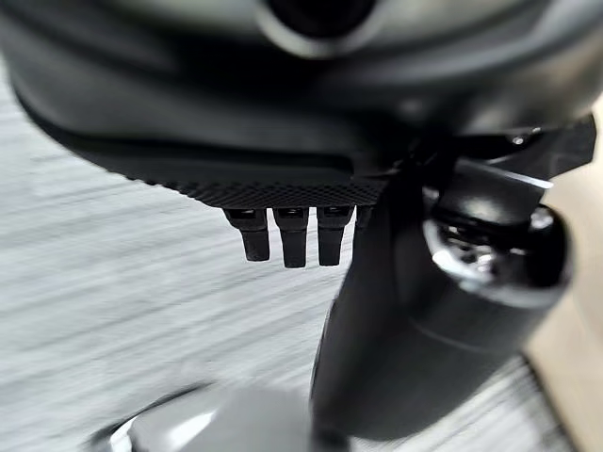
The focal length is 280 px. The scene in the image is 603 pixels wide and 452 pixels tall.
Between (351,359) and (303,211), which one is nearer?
(351,359)

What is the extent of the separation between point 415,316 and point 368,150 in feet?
0.12

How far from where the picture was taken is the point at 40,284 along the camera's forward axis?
0.54 m

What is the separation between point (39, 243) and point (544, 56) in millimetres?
777

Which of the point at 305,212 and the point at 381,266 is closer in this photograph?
the point at 381,266

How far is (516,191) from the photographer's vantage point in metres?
0.06

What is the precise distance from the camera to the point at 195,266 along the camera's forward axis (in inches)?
24.14

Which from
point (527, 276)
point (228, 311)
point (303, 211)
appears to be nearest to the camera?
point (527, 276)

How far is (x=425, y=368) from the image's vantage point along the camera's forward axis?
0.07 metres

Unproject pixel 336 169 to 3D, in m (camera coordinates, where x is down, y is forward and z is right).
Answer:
(-0.016, 0.068, 0.005)

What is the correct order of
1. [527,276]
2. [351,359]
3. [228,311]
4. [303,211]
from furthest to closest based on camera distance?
[228,311], [303,211], [351,359], [527,276]

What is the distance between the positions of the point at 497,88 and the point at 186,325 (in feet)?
2.09

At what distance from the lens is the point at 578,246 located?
1.816 feet

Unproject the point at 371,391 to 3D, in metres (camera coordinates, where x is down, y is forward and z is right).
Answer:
(0.045, 0.084, 0.017)

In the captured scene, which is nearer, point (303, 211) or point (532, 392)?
point (303, 211)

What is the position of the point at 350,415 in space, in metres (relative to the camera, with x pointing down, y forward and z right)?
(0.060, 0.096, 0.012)

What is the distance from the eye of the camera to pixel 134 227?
60.7 cm

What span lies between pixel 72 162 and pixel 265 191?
2.484ft

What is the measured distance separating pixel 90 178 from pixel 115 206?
0.09 metres

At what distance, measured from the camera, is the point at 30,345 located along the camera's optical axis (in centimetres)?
50.9

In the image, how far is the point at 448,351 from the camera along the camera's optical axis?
64 millimetres

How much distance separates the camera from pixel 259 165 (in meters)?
0.07

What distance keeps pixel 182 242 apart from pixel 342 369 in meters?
0.61
